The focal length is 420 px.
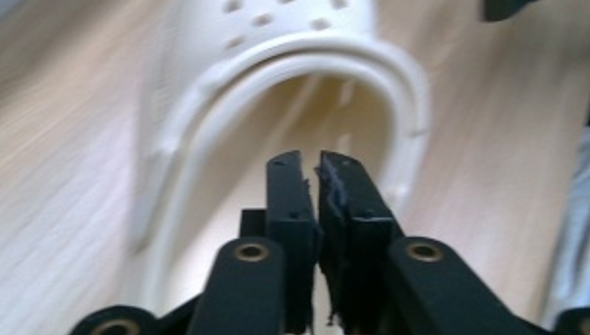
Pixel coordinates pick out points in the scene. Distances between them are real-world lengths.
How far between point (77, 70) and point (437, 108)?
0.22 meters

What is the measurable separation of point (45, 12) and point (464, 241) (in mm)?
263

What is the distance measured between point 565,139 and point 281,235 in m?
0.31

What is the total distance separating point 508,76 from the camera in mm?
318

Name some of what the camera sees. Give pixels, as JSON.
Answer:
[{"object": "clog", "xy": [285, 74]}]

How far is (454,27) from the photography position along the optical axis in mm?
317

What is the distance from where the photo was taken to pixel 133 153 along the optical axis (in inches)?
7.89

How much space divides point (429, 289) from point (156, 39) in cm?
20.9

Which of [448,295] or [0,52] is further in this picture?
[0,52]

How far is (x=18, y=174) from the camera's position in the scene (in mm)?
178

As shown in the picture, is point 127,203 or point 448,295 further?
point 127,203

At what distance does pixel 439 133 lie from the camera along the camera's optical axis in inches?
10.78

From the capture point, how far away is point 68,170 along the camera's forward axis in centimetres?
18.7

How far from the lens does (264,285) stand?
0.07m

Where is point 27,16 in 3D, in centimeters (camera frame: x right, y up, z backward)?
(-13.7, 7.7, -20.6)

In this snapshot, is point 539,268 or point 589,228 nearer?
point 539,268

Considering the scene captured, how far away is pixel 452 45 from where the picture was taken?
309 mm

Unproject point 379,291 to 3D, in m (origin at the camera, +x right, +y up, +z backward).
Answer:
(0.017, -0.025, -0.083)
